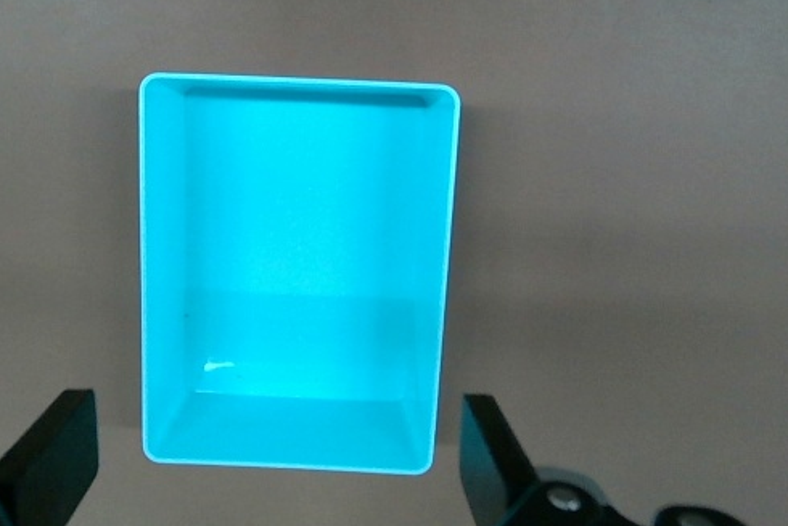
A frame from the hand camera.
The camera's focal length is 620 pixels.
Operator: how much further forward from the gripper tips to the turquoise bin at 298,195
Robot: 398 mm
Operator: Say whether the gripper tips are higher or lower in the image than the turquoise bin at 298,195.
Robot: lower
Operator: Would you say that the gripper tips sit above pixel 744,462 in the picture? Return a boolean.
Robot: true
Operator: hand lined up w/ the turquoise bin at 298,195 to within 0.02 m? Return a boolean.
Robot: true
